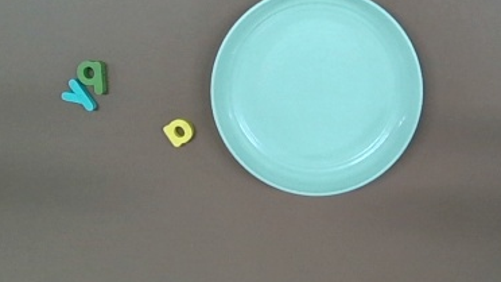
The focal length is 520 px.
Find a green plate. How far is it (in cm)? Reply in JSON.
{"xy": [315, 88], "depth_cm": 50.7}
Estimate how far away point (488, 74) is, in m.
0.509
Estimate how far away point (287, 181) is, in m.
0.517
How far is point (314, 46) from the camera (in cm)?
49.8
